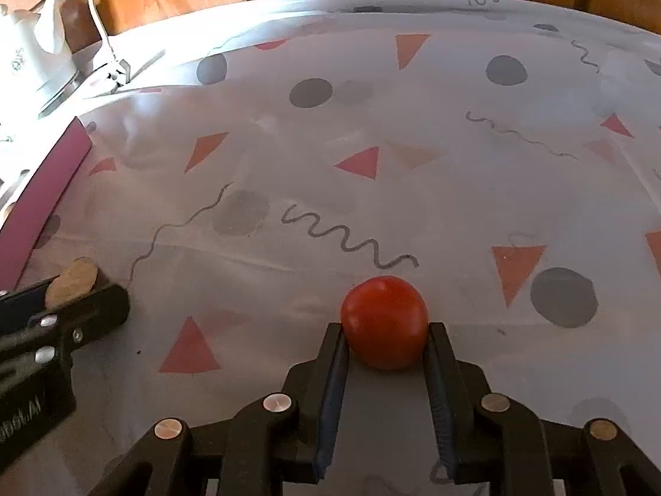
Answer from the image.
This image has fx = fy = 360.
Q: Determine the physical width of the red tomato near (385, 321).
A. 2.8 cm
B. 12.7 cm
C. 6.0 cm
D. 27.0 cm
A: A
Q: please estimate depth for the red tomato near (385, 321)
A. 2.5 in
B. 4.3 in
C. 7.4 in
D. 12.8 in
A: B
